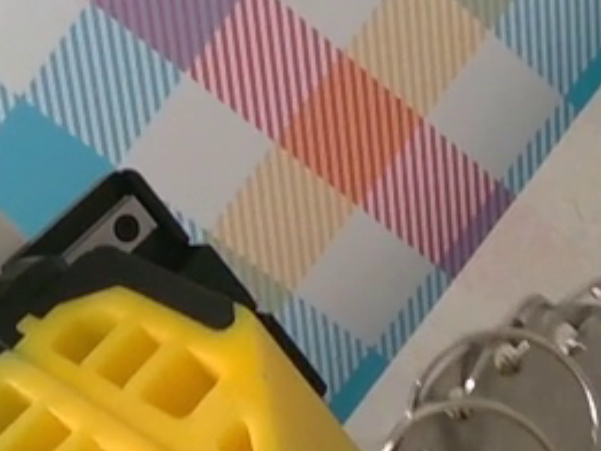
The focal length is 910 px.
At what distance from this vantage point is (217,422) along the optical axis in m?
0.12

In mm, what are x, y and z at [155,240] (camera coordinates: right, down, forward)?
(-31, 3, 191)

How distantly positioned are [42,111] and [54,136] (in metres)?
0.02

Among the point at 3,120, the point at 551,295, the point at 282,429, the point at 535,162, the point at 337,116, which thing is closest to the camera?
the point at 282,429

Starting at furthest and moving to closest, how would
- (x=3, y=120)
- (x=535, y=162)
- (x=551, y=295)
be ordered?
(x=535, y=162) > (x=3, y=120) > (x=551, y=295)

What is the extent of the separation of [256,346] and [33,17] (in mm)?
578

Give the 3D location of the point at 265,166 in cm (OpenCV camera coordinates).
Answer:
(-2.8, -4.5, 70.9)

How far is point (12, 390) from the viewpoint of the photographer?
135mm

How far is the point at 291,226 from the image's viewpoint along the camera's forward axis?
724mm

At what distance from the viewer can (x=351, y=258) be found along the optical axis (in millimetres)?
742

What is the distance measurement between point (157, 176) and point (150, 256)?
0.51 m

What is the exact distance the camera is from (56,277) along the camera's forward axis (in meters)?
0.15

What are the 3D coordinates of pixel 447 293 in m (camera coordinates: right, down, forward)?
(0.110, 0.052, 0.690)

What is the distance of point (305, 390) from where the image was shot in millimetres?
129

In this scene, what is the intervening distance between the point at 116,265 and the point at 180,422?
4.0 centimetres

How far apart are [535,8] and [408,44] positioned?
111 millimetres

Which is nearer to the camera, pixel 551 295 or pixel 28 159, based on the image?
pixel 551 295

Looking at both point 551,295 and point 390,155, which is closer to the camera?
point 551,295

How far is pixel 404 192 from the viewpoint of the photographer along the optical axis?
2.439ft

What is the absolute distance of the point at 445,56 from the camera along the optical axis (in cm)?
73.1

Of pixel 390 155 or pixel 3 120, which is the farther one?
pixel 390 155

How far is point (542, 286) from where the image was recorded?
1.971ft

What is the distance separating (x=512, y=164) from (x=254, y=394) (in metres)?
0.67
